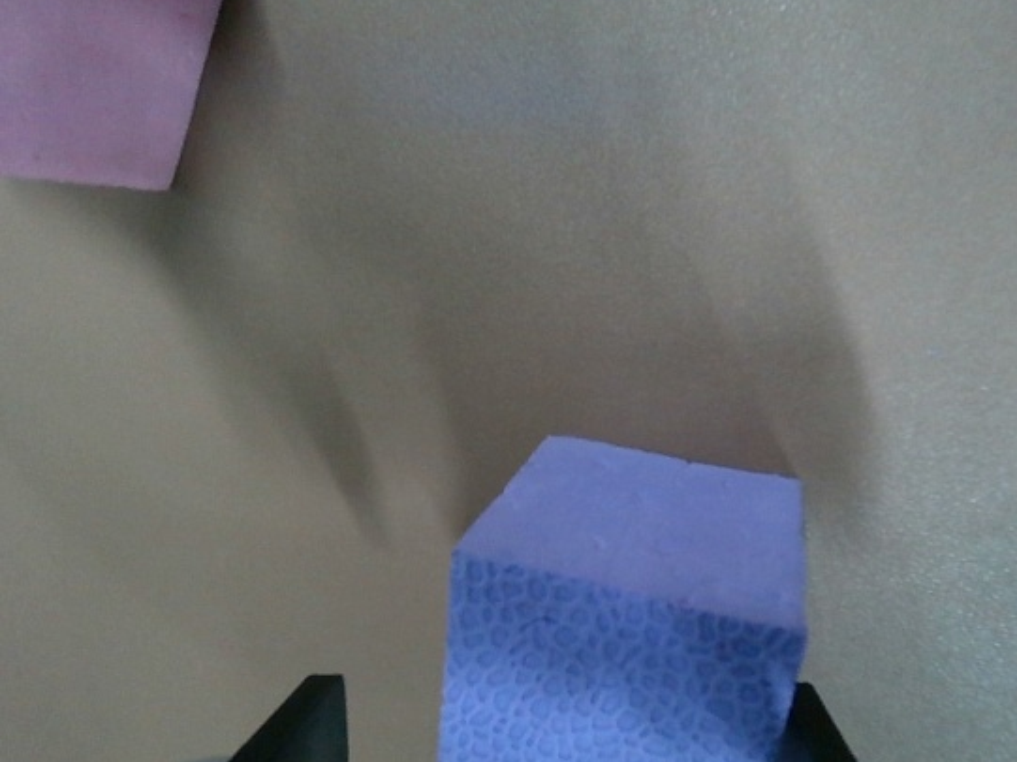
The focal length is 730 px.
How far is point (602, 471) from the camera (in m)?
0.160
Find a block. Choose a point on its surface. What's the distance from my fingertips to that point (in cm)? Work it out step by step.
Where the fingertips would meet: at (561, 718), depth ≈ 16.4 cm
Block: at (628, 623), depth ≈ 11.6 cm
Forward = object depth - fingertip depth = 11.6 - 16.4 = -4.8 cm
Right of the fingertips ≈ 1.4 cm
Down from the fingertips ≈ -3.4 cm
Straight-line distance = √(forward² + right² + down²) = √((-4.8)² + 1.4² + (-3.4)²) = 6.0 cm
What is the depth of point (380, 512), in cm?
19.4
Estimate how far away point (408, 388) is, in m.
0.181
